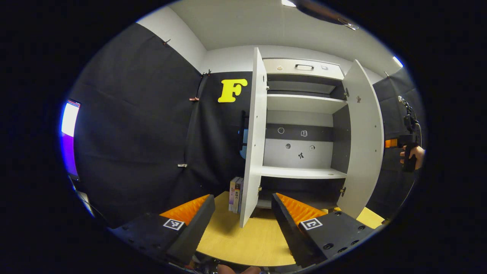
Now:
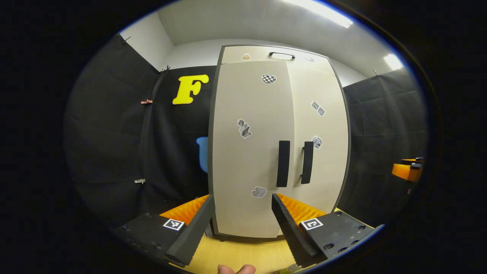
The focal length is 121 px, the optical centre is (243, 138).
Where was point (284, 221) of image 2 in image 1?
on the gripper
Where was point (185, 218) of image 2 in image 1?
on the gripper
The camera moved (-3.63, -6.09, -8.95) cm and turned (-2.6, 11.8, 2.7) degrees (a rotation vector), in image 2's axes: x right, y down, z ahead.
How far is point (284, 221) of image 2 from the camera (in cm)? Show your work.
Same point in image 1: it moves with the camera, so can't triangulate
Estimated depth ≈ 8.3 cm
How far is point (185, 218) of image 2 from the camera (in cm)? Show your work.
Same point in image 1: it moves with the camera, so can't triangulate
Estimated depth ≈ 7.7 cm
